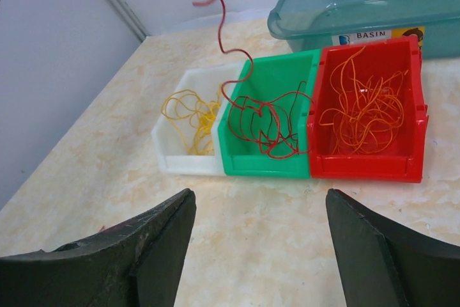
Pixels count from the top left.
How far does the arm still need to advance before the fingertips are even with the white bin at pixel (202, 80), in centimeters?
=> Approx. 33.2 cm.
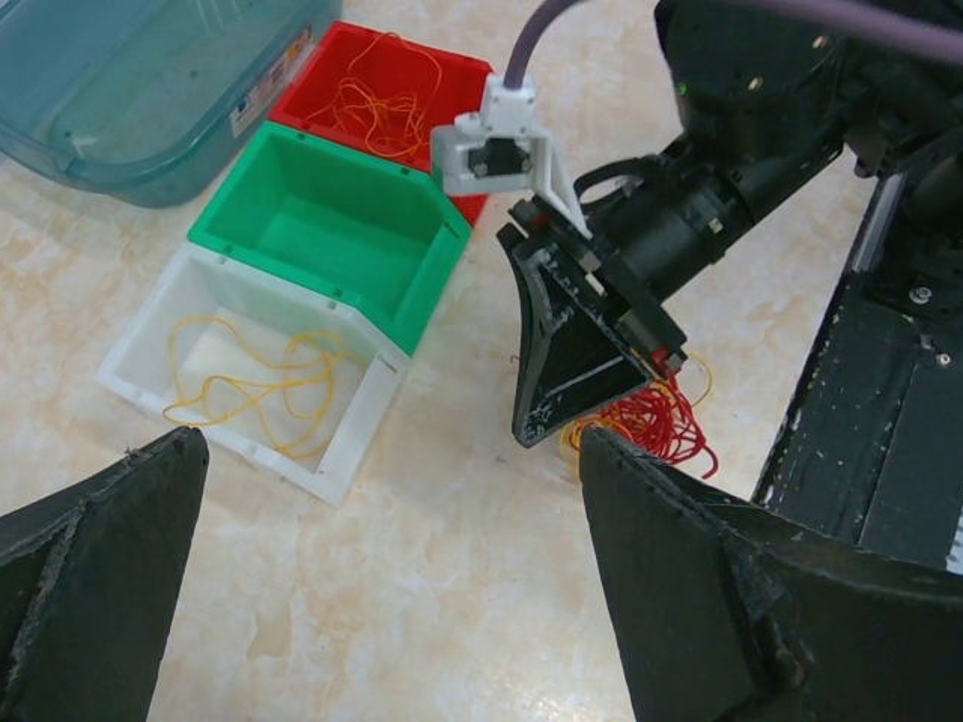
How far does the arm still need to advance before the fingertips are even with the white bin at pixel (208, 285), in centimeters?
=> Approx. 28.3 cm.
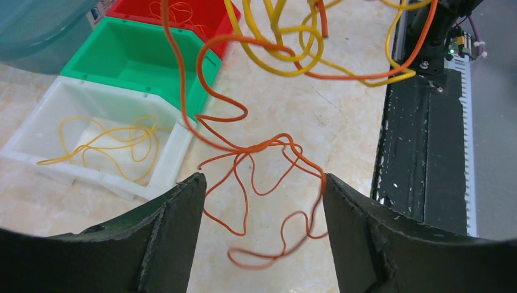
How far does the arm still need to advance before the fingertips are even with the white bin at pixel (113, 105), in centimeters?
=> Approx. 19.2 cm.
